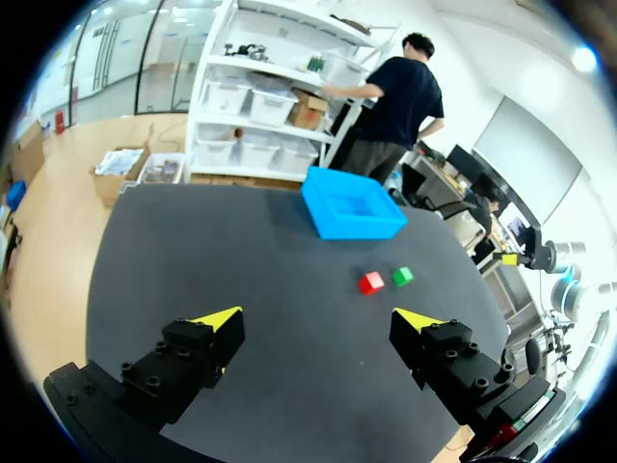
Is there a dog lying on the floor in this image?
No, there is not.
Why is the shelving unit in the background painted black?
The shelving unit is white.
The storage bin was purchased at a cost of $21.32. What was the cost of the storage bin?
The storage bin cost $21.32.
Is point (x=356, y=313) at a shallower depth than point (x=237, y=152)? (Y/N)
Y
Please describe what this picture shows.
The picture shows a robot's black and yellow gripper fingers above a dark table holding a blue container and two small cubes, with people and shelving in the room behind.
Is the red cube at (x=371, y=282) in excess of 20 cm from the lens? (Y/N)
Y
